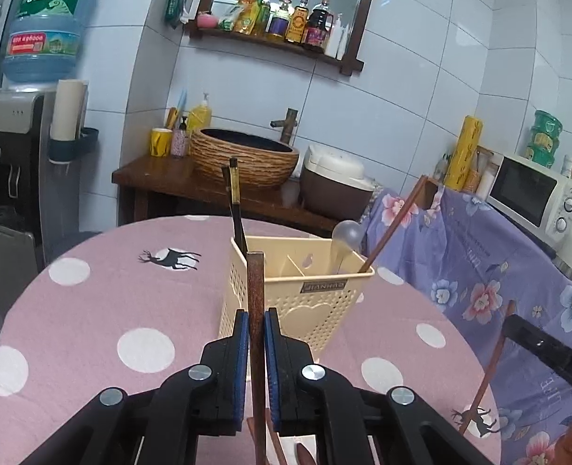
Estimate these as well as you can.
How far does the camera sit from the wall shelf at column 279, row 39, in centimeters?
97.0 cm
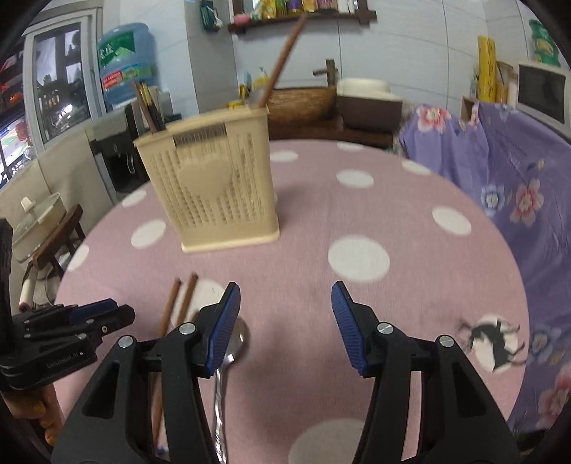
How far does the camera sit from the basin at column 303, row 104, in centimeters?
70.4 cm
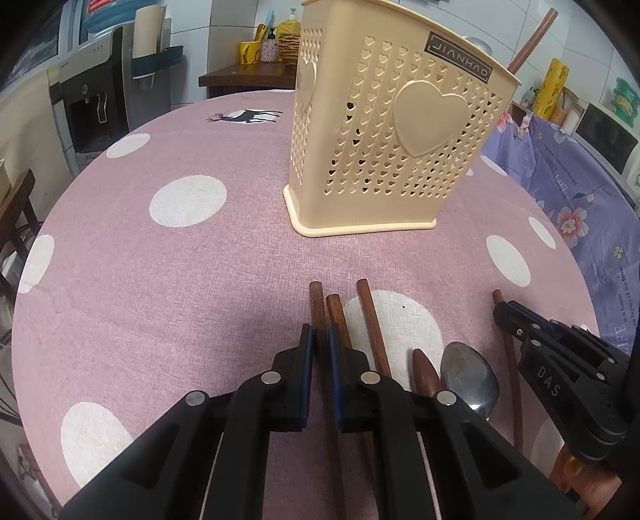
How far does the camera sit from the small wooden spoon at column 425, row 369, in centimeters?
11.6 cm
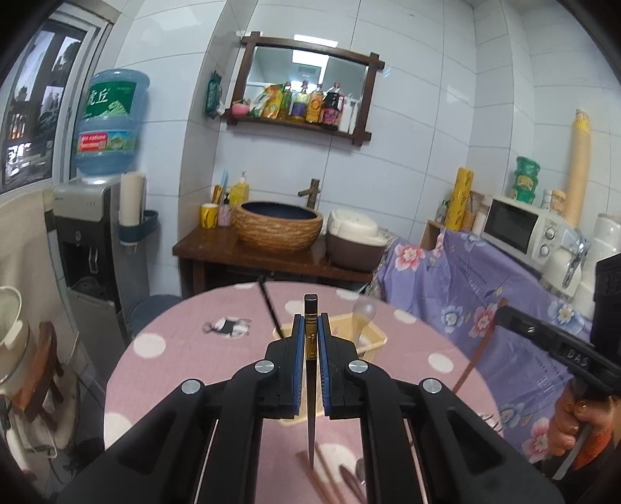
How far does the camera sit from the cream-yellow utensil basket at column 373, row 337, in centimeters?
32.0 cm
